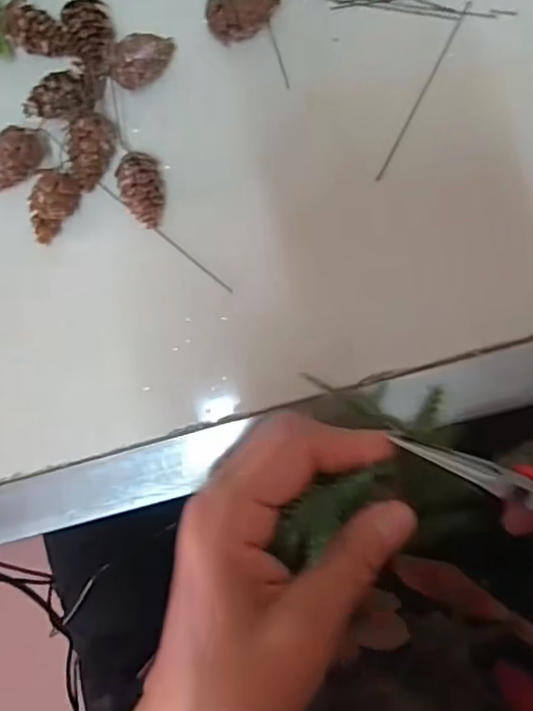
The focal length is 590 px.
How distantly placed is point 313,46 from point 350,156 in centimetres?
5.9

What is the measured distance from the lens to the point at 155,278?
0.962 feet

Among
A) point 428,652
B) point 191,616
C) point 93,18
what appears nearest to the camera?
point 191,616

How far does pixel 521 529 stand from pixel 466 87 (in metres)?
0.201

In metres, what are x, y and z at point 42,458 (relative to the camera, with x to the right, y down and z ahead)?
(-0.115, 0.052, 0.301)

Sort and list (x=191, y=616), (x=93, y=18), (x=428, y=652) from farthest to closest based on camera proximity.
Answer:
(x=428, y=652)
(x=93, y=18)
(x=191, y=616)

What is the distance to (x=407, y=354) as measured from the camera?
0.954ft

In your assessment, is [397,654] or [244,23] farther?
[397,654]

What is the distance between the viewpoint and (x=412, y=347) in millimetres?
291

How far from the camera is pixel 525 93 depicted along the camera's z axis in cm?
28.2

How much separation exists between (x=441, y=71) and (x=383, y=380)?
153 mm

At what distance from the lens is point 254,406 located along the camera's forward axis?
11.30 inches

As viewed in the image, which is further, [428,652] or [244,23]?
[428,652]

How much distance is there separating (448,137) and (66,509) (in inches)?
10.23

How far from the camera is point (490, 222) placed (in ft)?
0.937

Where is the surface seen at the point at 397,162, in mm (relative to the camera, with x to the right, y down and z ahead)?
(64, -95, 287)

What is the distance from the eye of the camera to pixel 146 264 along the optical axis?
0.293 meters

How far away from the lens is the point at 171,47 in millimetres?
283

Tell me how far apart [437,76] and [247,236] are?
121mm

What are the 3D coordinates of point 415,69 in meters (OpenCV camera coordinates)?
(0.073, -0.141, 0.286)

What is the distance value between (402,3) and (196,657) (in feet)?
0.982

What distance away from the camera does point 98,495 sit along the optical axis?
29.4 cm

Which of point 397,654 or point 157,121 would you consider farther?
point 397,654
